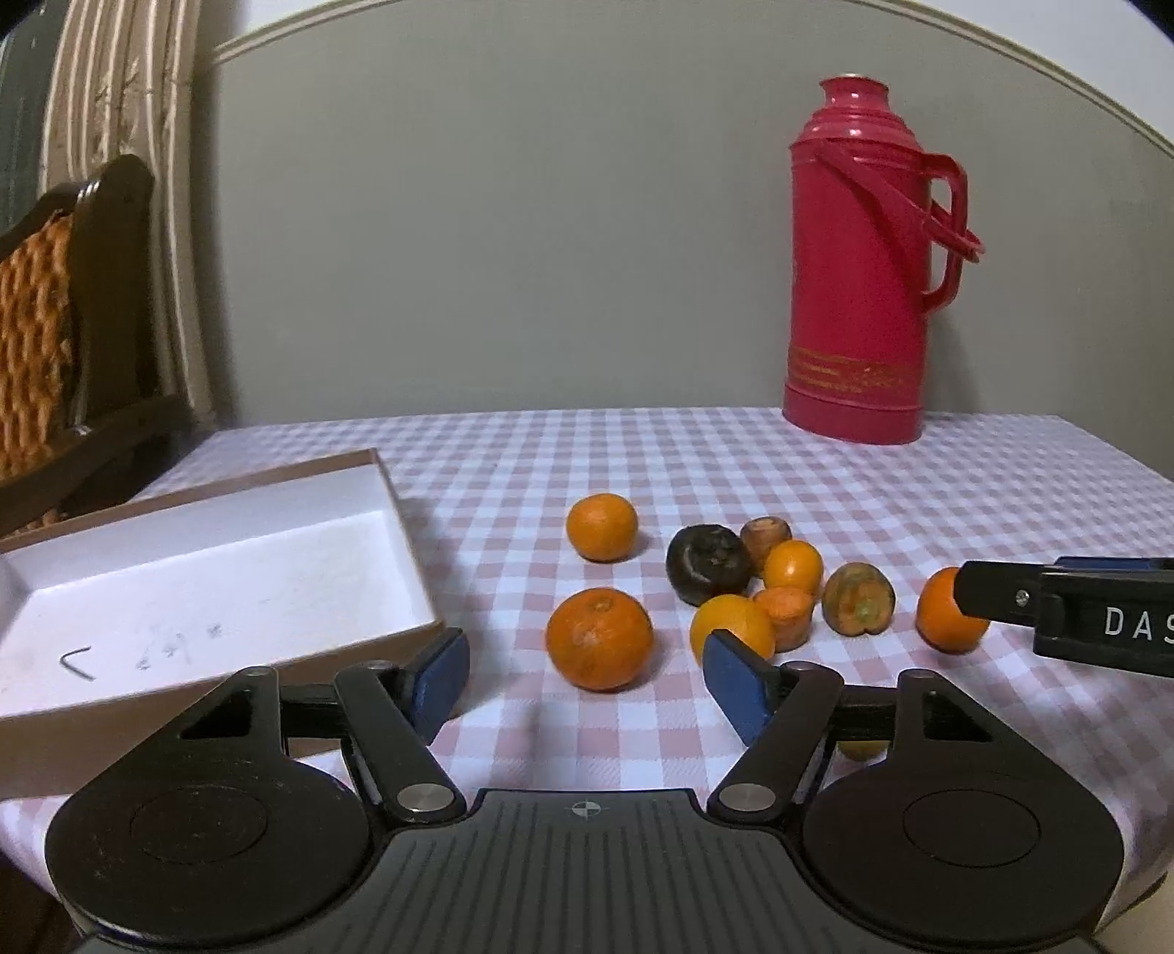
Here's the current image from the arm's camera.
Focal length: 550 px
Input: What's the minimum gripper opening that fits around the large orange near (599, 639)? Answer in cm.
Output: ~4.1 cm.
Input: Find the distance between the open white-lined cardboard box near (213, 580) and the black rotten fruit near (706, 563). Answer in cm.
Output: ~28.3 cm.
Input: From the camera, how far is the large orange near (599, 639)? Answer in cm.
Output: ~19.7 cm.
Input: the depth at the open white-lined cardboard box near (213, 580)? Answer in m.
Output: ~0.274 m.
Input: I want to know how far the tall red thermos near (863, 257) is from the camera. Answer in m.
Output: ~0.403 m.
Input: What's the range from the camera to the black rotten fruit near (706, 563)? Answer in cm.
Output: ~25.2 cm.
